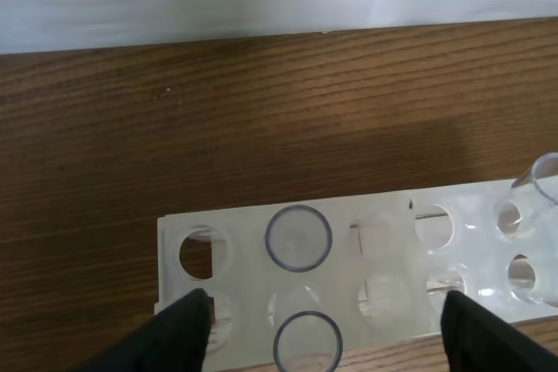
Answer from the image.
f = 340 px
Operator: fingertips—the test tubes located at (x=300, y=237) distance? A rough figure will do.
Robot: 3cm
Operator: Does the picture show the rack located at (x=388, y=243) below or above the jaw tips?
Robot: above
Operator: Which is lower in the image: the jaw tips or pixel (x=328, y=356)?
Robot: pixel (x=328, y=356)
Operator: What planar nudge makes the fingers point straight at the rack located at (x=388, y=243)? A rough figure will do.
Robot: right 2cm; up 0cm
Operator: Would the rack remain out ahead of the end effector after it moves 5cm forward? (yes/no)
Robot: no
